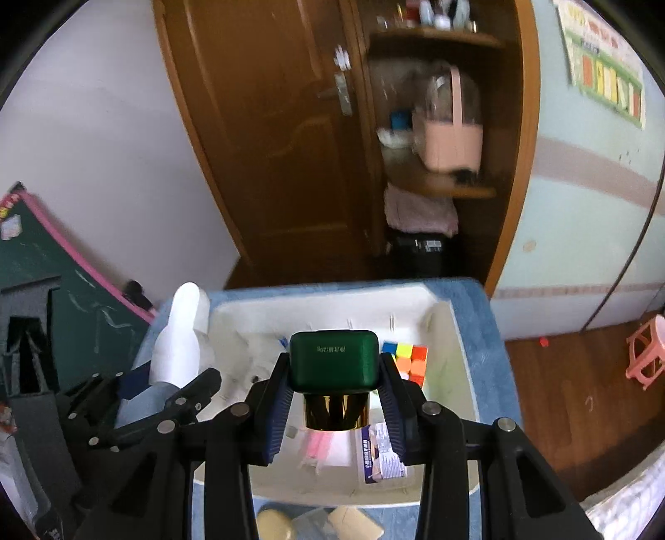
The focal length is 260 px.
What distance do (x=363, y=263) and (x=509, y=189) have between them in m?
0.988

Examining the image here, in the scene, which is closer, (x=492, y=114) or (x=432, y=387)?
(x=432, y=387)

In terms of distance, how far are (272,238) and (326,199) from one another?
41.8cm

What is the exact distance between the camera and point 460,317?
1.150ft

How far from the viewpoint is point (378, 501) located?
0.555 ft

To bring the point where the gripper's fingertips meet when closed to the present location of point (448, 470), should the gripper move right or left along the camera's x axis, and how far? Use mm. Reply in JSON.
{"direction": "right", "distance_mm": 26}

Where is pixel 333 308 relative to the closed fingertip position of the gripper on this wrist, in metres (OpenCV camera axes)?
(-0.004, -0.017, 0.200)

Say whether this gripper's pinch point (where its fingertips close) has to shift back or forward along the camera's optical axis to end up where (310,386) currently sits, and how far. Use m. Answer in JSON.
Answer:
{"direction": "back", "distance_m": 0.035}

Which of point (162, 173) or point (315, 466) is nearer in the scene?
point (315, 466)

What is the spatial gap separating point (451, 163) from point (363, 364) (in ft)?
2.274

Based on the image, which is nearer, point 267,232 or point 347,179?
point 347,179

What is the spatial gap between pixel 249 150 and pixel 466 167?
37.73 inches

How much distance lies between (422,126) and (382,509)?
0.808 m

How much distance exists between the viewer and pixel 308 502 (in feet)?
0.545

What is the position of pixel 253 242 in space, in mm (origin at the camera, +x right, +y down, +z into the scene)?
(-499, -308, 1478)

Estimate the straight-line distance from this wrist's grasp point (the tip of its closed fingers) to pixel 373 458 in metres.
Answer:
0.166

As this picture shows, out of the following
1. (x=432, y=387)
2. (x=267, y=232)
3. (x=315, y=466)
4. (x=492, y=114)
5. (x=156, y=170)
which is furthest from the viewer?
(x=267, y=232)

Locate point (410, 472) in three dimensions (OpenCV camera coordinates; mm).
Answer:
(75, 181, 206)

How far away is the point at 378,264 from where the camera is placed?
139.6 cm

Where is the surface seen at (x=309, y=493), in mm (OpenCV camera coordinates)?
(-30, 225, 224)

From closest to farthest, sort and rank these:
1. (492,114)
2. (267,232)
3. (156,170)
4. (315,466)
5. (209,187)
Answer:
(315,466)
(492,114)
(156,170)
(209,187)
(267,232)

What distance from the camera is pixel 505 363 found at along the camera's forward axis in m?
0.289

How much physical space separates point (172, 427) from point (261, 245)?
4.998 feet

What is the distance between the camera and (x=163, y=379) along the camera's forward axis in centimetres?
14.9

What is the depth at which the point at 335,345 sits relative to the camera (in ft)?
0.319

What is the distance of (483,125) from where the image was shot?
19.26 inches

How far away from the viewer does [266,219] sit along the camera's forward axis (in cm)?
134.8
